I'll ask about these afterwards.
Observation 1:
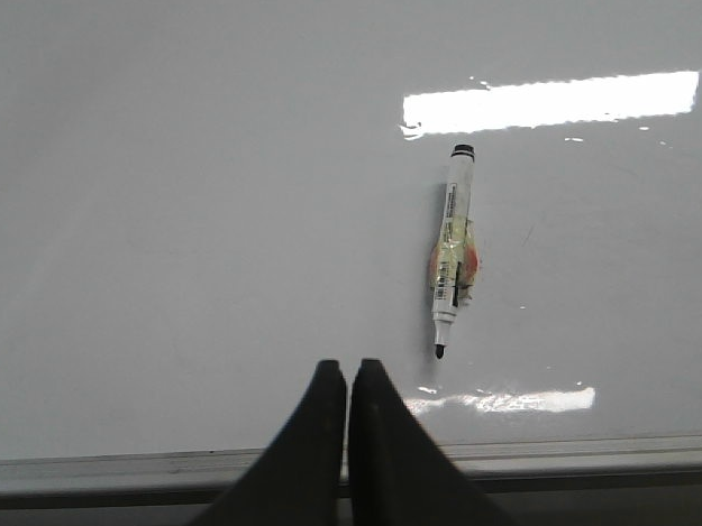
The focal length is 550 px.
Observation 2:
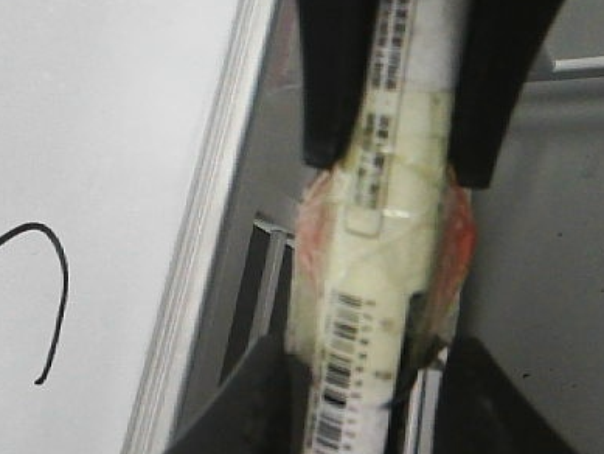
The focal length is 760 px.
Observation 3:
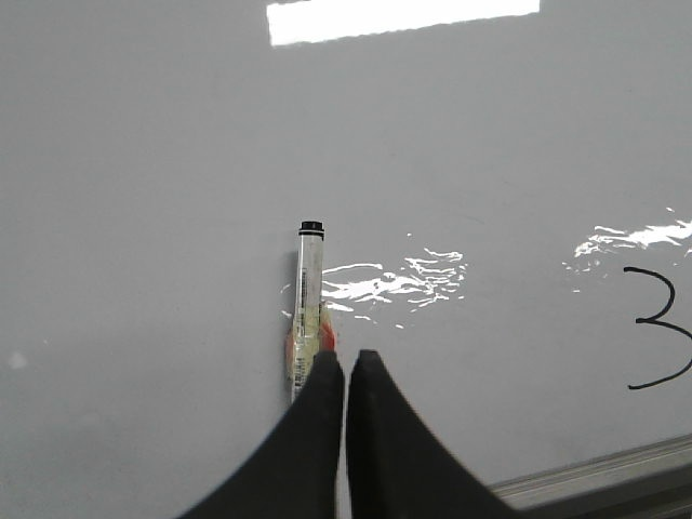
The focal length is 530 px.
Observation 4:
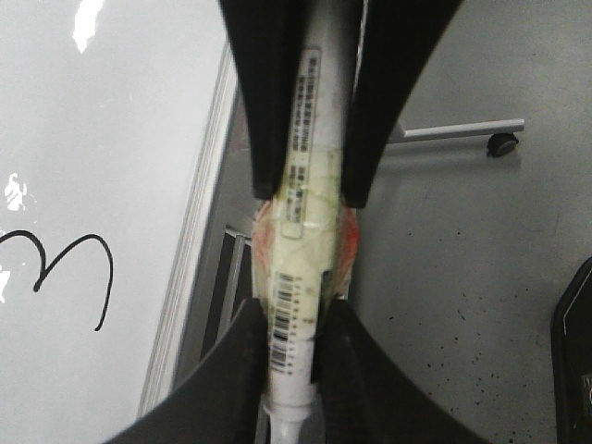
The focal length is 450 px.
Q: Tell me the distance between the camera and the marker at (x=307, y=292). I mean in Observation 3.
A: Looks like 327 mm.
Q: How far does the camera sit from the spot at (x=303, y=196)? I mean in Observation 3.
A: 347 mm or so.
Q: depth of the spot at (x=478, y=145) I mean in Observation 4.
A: It's roughly 1143 mm from the lens.
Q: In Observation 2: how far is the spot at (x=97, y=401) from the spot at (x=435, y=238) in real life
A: About 249 mm apart.
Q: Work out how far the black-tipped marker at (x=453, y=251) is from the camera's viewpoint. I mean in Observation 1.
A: About 338 mm.
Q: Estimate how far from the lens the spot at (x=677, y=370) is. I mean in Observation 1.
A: Maybe 334 mm.
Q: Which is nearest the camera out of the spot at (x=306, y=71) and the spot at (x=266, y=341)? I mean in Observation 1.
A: Looks like the spot at (x=266, y=341).
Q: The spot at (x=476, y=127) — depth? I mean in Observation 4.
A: Roughly 1089 mm from the viewpoint.
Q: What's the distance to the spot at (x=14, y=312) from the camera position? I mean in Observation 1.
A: About 353 mm from the camera.
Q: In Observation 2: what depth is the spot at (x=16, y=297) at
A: Maybe 314 mm.
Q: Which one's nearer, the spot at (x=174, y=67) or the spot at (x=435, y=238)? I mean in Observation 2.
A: The spot at (x=435, y=238) is nearer the lens.
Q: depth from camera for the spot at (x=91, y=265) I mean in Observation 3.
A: Somewhere near 322 mm.
